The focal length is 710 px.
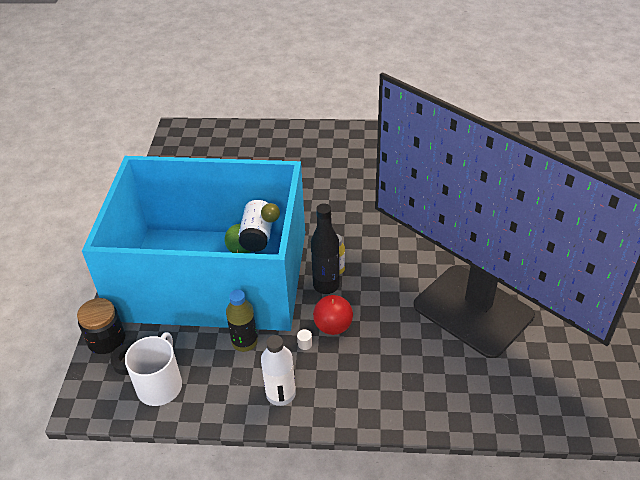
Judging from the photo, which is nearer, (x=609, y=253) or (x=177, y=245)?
(x=609, y=253)

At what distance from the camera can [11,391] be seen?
219.7 cm

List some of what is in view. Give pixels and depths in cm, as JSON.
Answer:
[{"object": "bottle", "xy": [278, 372], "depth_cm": 130.7}, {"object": "cap", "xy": [304, 339], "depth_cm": 146.0}]

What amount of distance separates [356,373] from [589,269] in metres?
0.49

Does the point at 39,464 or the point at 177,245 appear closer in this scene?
the point at 177,245

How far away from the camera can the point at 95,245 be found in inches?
56.18

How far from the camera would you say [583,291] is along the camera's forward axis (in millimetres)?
1272

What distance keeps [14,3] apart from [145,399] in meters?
3.43

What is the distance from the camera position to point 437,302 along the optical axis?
5.071ft

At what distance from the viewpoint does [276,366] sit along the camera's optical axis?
1301mm

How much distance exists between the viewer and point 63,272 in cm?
254.8

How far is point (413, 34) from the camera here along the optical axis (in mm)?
3669

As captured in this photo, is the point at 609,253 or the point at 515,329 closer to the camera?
the point at 609,253

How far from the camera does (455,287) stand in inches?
61.99

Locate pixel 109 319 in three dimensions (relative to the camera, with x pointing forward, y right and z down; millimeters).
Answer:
(1432, -424, 160)

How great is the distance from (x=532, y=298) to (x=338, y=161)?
2.379 feet

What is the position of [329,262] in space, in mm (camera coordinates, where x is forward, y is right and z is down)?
(1514, 20, 48)

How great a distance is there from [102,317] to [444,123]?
2.529 feet
